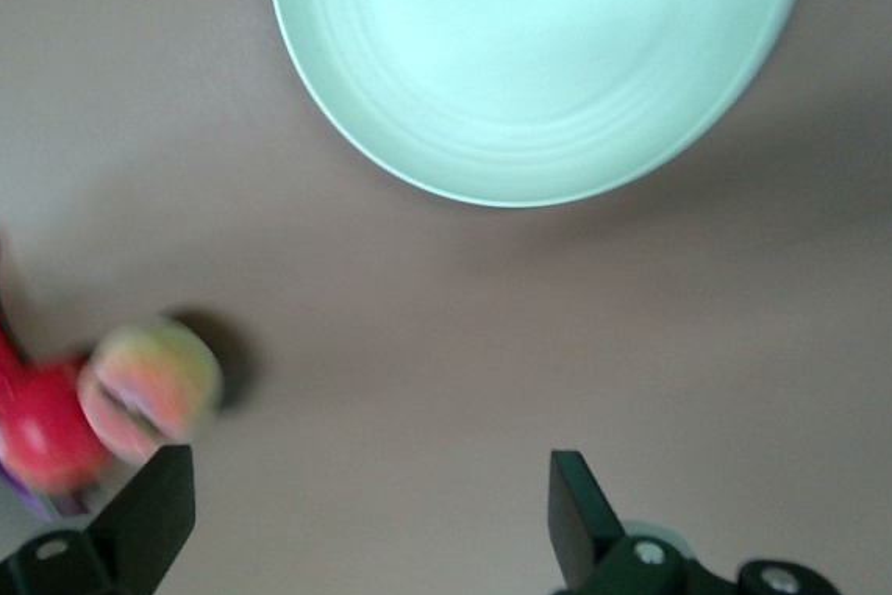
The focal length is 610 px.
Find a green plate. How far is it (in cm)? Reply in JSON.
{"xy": [522, 35], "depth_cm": 29.0}
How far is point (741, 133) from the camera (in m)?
0.290
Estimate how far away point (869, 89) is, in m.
0.274
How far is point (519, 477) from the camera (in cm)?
38.7
